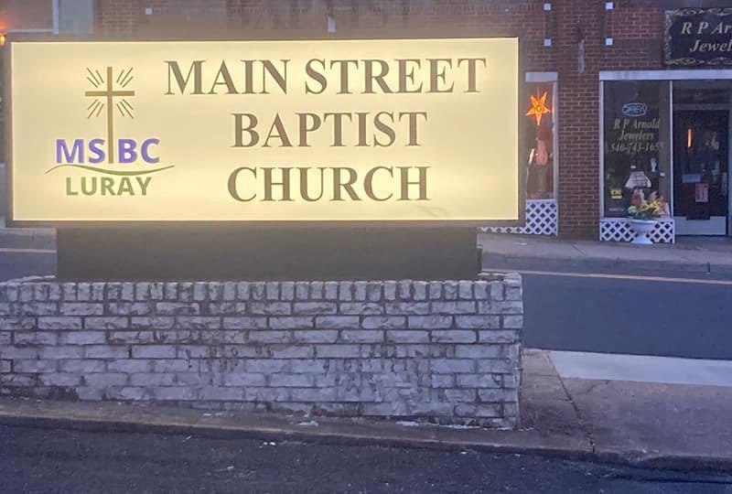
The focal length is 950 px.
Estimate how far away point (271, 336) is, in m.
6.070
